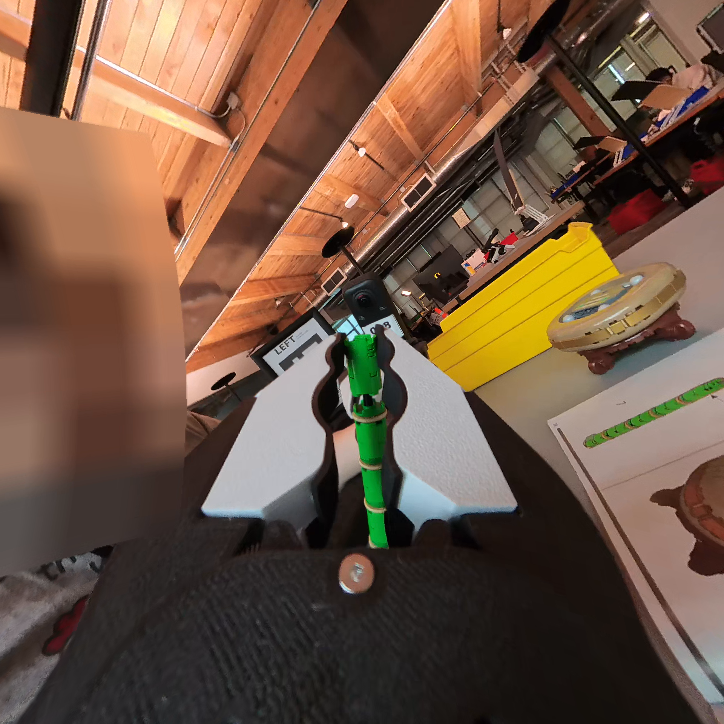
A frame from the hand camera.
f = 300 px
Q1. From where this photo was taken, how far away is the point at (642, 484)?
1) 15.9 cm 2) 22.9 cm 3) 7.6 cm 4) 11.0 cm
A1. 1) 15.9 cm

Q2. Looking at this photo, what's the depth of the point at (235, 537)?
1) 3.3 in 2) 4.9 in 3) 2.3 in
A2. 3) 2.3 in

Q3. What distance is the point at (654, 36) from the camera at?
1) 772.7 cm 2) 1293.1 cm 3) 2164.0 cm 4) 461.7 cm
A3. 4) 461.7 cm

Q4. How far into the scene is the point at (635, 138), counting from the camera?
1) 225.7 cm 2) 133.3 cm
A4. 1) 225.7 cm

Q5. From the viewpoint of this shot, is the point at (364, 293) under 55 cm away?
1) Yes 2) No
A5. 1) Yes

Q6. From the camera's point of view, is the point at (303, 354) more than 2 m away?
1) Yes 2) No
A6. 2) No

